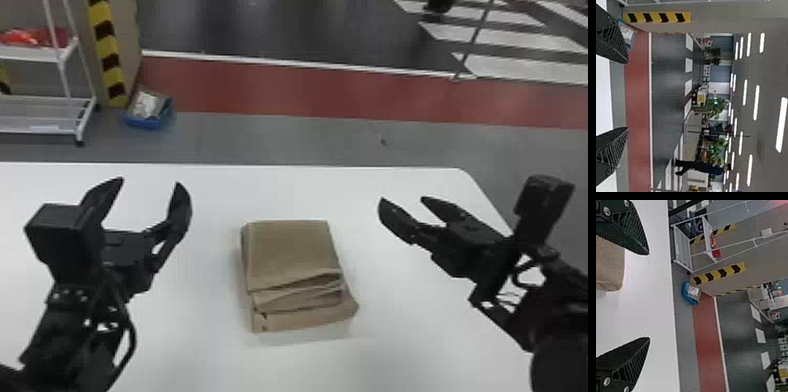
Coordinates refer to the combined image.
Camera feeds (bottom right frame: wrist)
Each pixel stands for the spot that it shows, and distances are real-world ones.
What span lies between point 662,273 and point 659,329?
0.572ft

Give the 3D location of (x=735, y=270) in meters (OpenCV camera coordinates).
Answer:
(0.568, -0.327, 2.201)

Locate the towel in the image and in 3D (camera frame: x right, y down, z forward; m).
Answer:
(598, 260), at (-0.155, -0.060, 0.316)

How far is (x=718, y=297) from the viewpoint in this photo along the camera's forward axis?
3466mm

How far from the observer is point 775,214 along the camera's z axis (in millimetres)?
2058

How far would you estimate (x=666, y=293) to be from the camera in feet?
1.80

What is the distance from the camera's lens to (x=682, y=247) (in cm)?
240.1

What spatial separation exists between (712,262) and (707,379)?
5.160ft

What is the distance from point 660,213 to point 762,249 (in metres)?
1.73

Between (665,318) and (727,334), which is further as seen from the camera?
(727,334)

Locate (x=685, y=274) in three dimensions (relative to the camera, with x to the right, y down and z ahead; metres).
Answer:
(-0.086, -0.295, 2.458)

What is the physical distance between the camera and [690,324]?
227.1 cm

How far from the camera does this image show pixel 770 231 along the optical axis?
6.721 ft

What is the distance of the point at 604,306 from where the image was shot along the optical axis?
0.36 metres

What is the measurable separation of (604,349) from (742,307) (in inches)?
205.24

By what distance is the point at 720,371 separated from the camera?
8.863ft

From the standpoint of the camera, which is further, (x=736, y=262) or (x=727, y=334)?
(x=727, y=334)

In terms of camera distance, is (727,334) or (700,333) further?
(727,334)
